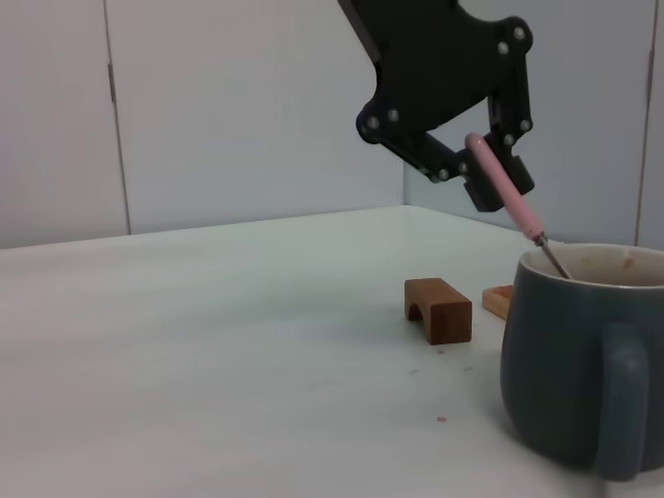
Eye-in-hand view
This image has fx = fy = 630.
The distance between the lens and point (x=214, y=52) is 31.9 in.
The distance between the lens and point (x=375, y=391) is 14.4 in.
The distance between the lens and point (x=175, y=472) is 11.4 in.
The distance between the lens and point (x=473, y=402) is 13.8 in.
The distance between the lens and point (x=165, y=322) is 19.2 in.
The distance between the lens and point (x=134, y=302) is 21.0 in.
